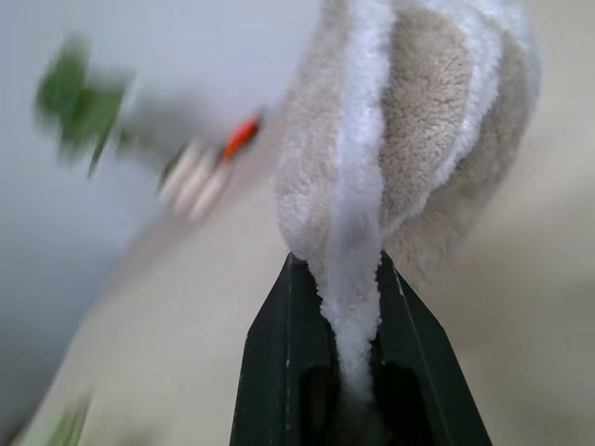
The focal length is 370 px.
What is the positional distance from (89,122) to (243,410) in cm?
51.2

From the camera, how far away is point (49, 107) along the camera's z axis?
0.47 metres

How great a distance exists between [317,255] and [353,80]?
32 millimetres

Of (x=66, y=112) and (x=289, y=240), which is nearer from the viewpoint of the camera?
(x=289, y=240)

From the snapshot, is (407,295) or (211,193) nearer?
(407,295)

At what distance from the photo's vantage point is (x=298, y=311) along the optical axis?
0.208 feet

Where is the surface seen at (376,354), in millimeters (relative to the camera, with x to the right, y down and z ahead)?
(14, 22, 61)

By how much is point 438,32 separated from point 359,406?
75 millimetres

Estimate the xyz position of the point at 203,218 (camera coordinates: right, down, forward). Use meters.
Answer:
(-0.138, -0.006, 0.564)

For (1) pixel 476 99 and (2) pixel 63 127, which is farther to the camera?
(2) pixel 63 127

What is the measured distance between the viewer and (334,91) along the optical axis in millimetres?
67

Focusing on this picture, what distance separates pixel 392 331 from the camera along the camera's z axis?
0.06 m

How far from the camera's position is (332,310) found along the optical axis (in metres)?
0.06

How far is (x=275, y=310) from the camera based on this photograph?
65 millimetres

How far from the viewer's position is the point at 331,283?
0.204 feet

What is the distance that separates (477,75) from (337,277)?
0.05 meters

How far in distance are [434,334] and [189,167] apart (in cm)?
53.8

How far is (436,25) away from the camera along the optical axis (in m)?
0.08

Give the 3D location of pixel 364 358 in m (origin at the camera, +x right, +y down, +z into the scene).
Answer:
(0.012, 0.023, 0.062)

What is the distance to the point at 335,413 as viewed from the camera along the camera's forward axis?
2.42 inches
